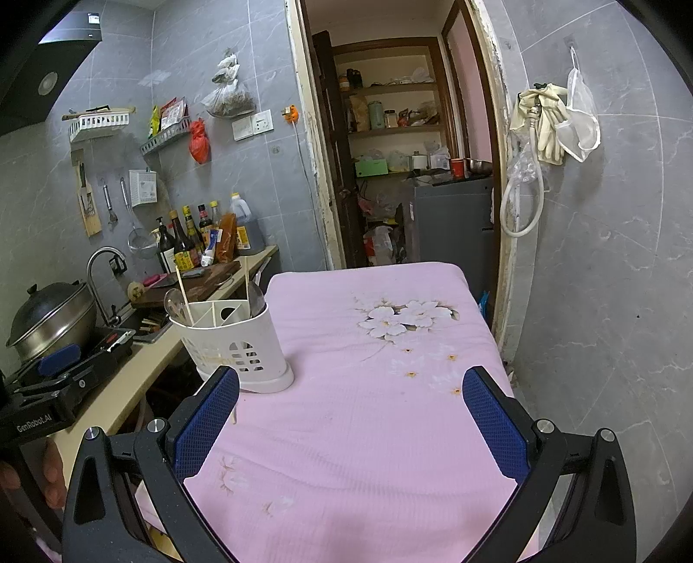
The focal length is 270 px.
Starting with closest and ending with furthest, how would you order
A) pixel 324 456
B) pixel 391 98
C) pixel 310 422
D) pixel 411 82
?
pixel 324 456 → pixel 310 422 → pixel 411 82 → pixel 391 98

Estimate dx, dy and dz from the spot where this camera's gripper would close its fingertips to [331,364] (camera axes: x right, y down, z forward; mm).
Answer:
(-28, 77, 278)

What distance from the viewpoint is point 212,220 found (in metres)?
1.010

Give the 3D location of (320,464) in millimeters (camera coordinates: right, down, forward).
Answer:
(-31, 193, 253)

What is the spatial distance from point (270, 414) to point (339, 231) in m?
0.842

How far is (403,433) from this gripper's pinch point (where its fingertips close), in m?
0.205

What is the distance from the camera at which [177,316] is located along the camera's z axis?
368mm

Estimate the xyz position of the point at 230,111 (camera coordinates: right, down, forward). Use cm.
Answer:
(-43.2, -66.5, 74.0)

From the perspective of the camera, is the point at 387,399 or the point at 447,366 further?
the point at 447,366

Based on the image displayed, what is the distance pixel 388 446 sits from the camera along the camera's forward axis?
26.4 centimetres

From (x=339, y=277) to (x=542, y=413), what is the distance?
0.968 meters

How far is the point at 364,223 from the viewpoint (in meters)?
1.977

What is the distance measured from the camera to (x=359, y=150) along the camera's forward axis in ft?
6.656

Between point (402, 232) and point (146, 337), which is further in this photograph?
point (402, 232)

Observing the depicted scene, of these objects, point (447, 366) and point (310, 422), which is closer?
point (310, 422)

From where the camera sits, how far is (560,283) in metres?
0.706

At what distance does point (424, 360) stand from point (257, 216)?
0.894 m

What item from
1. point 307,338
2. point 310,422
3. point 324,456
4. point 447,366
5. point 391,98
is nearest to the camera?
point 324,456

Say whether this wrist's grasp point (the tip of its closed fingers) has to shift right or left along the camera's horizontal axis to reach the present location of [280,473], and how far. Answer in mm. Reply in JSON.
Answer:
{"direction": "left", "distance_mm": 76}

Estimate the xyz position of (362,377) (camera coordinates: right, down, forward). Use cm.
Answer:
(2.1, 12.3, 37.2)

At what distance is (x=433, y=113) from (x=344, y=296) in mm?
2008

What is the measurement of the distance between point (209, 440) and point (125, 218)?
1161 millimetres

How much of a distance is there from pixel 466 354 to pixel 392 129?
207.8cm

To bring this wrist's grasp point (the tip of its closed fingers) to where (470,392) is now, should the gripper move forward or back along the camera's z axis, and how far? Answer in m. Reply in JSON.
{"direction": "back", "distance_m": 0.029}

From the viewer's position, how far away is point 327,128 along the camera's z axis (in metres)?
0.921

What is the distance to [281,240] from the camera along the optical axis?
1046 millimetres

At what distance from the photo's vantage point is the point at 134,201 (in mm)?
787
